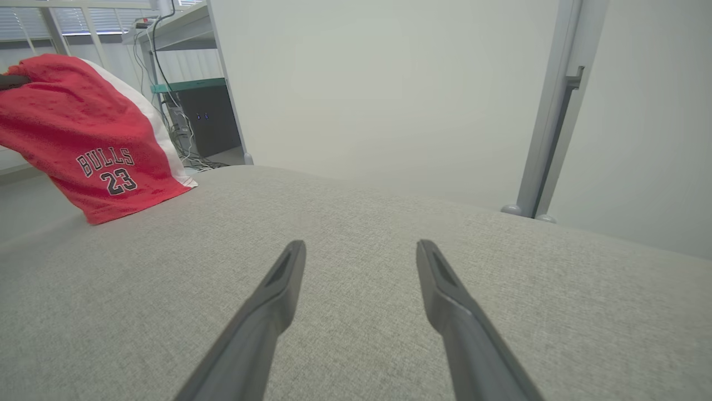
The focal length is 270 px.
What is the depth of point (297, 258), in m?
0.094
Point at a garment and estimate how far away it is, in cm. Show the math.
Location: (83, 122)
Edge pixels: (52, 182), (134, 89)
Size in the image = √((134 − 52)² + (182 − 89)²) = 124 px
Actual size ≈ 15.9 cm
Distance from the camera = focal length × actual size / size in the image = 270 × 15.9 / 124 = 34.6 cm
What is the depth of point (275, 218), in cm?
30.7
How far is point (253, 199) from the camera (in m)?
0.364
